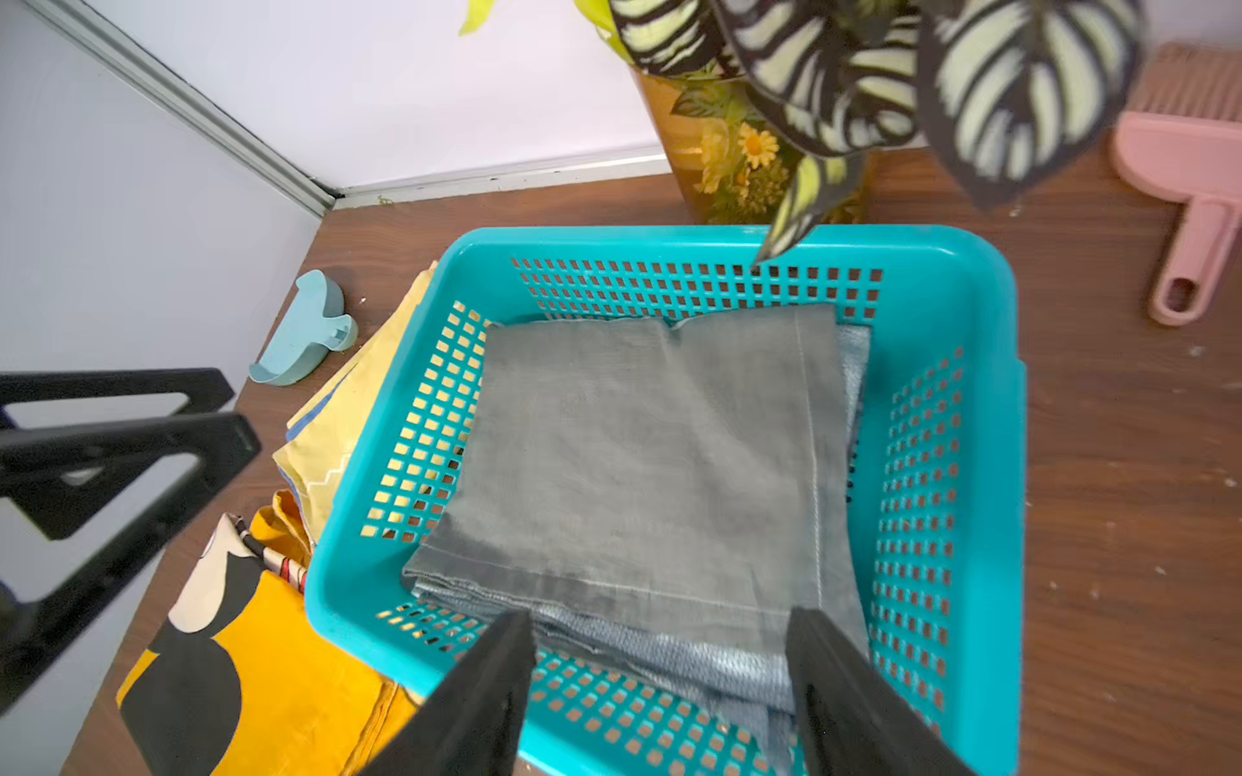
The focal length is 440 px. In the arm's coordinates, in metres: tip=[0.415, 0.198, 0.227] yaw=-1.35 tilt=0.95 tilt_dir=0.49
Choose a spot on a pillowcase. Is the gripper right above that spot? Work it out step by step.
Pillowcase: pixel (645, 458)
Going straight down, the gripper lands at: (731, 624)
Gap right in the image ≈ -0.045 m
Gap up in the image ≈ 0.085 m
Image right, in the arm's axes = (cos(yaw), sin(yaw)) = (cos(-1.35), sin(-1.35)) = (0.219, -0.976)
Image up, in the arm's axes = (-sin(yaw), cos(yaw)) = (0.976, 0.219)
Move = gap right × image right + gap up × image up = -0.045 × (0.219, -0.976) + 0.085 × (0.976, 0.219) = (0.073, 0.063) m
Goal = tip + move = (0.415, 0.198) + (0.073, 0.063) = (0.488, 0.261) m
Length of the move = √(0.073² + 0.063²) = 0.096 m
Lined up (within 0.02 m)? 0.096 ≥ 0.02, so no
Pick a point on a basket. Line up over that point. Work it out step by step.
Basket: pixel (671, 242)
Going straight down, the gripper lands at: (731, 624)
Gap right in the image ≈ -0.009 m
Gap up in the image ≈ 0.183 m
Image right, in the arm's axes = (cos(yaw), sin(yaw)) = (cos(-1.35), sin(-1.35)) = (0.219, -0.976)
Image up, in the arm's axes = (-sin(yaw), cos(yaw)) = (0.976, 0.219)
Move = gap right × image right + gap up × image up = -0.009 × (0.219, -0.976) + 0.183 × (0.976, 0.219) = (0.177, 0.049) m
Goal = tip + move = (0.415, 0.198) + (0.177, 0.049) = (0.592, 0.247) m
Length of the move = √(0.177² + 0.049²) = 0.184 m
Lined up already (within 0.02 m)? 0.184 ≥ 0.02, so no
